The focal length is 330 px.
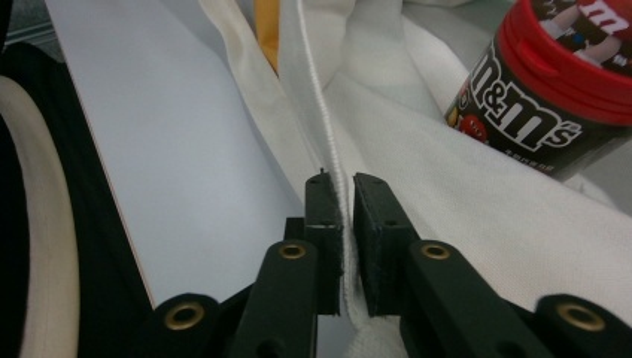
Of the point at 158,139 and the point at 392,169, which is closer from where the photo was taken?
the point at 392,169

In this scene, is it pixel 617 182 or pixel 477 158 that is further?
pixel 617 182

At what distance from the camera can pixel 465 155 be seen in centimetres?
11.2

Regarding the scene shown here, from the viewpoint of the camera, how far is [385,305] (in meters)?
0.077

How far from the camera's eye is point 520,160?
12.8 centimetres

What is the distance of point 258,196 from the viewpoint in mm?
146

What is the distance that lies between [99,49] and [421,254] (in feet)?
0.695

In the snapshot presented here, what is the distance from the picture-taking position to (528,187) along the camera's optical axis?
0.099 metres

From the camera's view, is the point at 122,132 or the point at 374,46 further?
the point at 374,46

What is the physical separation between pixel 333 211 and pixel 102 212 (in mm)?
203

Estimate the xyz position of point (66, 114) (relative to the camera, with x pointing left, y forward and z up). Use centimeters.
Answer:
(20.7, 26.7, 5.3)

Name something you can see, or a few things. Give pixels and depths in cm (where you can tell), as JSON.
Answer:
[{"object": "white ribbed strap", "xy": [313, 82]}, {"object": "can", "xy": [550, 96], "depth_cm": 10.7}]

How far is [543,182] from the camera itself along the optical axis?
0.326 feet

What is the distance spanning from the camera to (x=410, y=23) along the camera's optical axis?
210 mm

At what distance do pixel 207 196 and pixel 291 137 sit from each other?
1.84 inches

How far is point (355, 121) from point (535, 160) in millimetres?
74

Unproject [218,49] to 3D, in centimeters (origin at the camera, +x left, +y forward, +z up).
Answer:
(5.8, 19.3, 7.7)

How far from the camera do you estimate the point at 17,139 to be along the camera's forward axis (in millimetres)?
236
